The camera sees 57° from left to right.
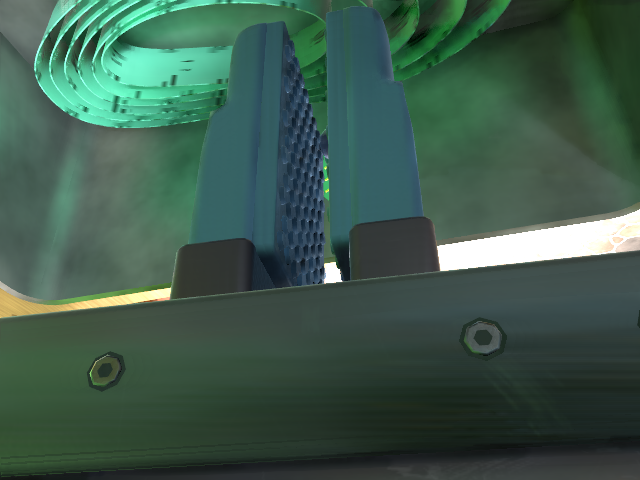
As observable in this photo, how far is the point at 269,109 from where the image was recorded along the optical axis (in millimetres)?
99

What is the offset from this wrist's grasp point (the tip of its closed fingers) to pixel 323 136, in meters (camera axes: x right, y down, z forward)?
(0.000, 0.009, 0.009)

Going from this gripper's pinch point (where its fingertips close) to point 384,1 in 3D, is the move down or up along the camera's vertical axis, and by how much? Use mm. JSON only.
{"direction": "up", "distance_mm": 47}

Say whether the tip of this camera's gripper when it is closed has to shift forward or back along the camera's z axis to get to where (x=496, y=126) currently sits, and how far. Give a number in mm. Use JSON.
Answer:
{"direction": "forward", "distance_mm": 59}

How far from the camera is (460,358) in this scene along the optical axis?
0.204 ft

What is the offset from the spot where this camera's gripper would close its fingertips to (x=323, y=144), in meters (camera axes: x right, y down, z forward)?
(0.000, 0.010, 0.009)

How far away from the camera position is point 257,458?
62 mm

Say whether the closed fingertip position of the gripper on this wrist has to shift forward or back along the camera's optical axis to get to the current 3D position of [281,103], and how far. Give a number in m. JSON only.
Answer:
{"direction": "back", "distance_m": 0.027}

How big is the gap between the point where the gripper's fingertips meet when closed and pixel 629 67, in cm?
8.7

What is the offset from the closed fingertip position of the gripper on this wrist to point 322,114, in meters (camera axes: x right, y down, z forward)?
(0.000, -0.012, 0.084)

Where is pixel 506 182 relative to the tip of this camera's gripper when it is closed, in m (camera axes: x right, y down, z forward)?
(0.054, 0.015, 0.047)

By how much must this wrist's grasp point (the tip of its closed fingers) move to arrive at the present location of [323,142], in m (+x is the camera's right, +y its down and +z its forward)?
(0.000, 0.010, 0.008)

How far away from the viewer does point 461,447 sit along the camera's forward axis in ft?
0.194

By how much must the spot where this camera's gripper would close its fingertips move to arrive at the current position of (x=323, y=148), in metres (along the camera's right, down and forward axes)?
(0.000, 0.011, 0.009)

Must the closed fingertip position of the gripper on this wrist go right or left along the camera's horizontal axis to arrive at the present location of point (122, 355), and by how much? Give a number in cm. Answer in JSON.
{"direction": "left", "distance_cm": 2.4}

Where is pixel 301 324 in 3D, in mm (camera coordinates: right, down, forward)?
(-2, 10, 68)

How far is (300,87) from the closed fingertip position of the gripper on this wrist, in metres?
0.011
